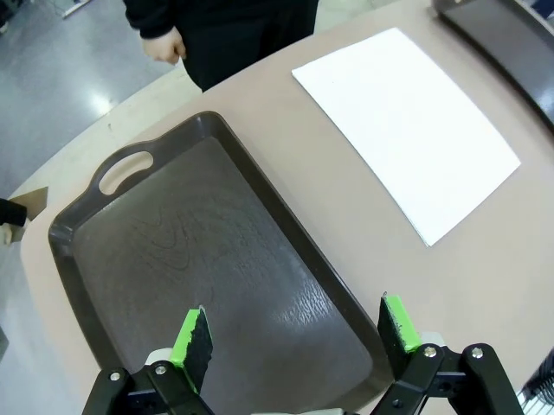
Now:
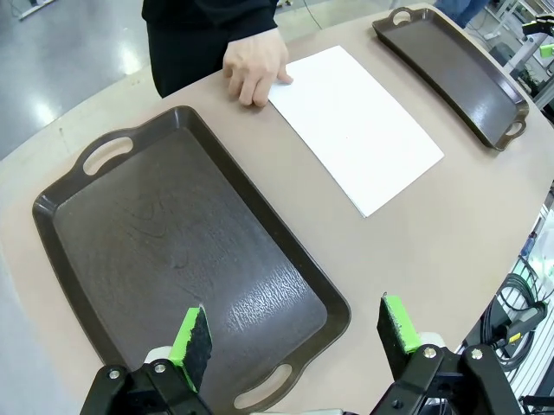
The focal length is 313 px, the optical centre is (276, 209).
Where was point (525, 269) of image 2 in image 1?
out of view
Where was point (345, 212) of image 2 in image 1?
[404, 240]
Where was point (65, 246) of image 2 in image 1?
[83, 274]
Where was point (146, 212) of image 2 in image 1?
[167, 239]
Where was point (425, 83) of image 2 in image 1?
[497, 72]
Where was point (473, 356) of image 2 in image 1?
on the gripper
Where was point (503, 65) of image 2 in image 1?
out of view
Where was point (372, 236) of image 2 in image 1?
[435, 270]
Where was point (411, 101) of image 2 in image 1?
[483, 95]
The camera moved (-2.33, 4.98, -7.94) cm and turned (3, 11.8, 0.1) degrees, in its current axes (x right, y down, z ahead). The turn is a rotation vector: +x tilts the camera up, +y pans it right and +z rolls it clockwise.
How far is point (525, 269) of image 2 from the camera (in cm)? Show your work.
Same point in image 1: out of view, so can't triangulate
Depth ~ 61.2 cm
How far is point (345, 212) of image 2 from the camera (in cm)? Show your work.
Same point in image 1: (404, 240)
Lens distortion: too large to triangulate
Depth ~ 44.1 cm
